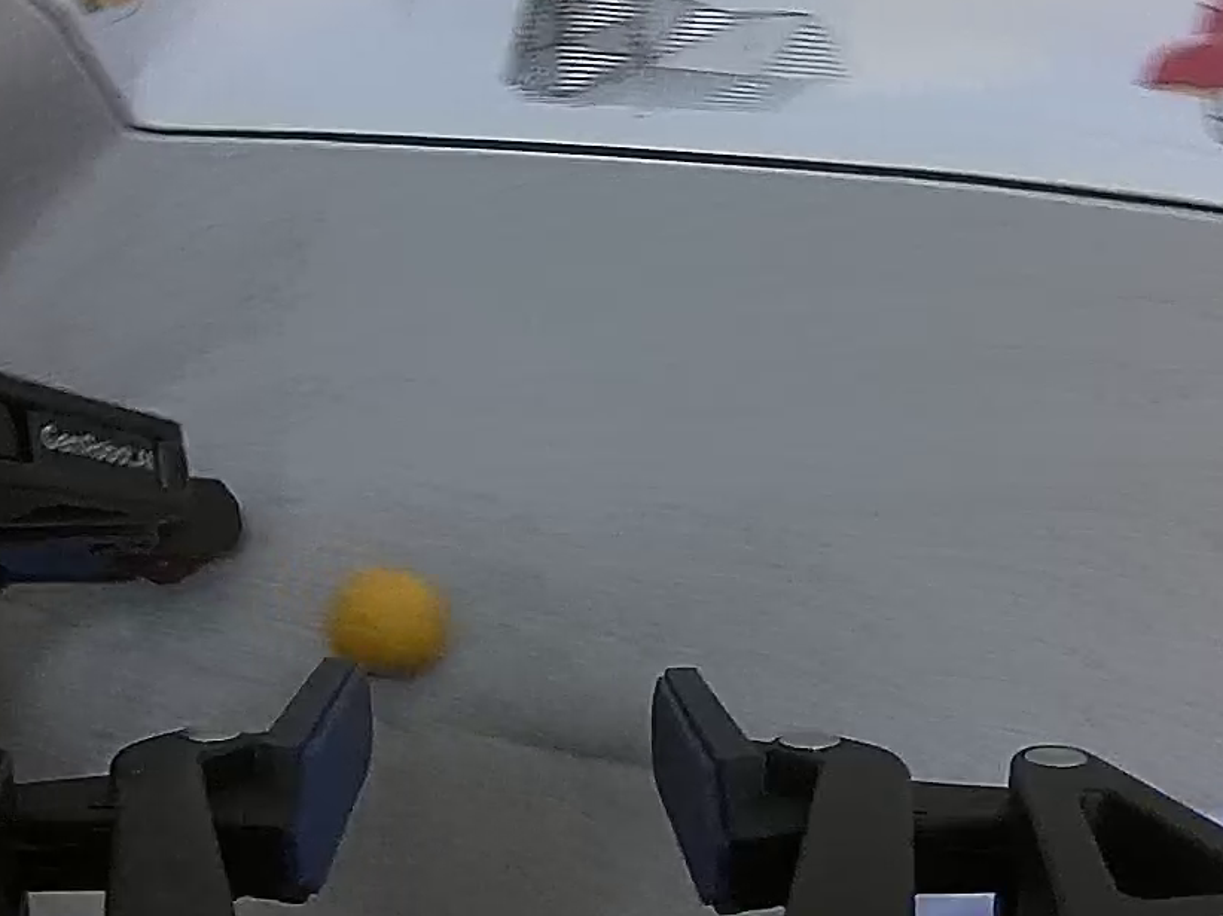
The span of the yellow fruit near (386, 623) from edge to edge is 0.028 m.
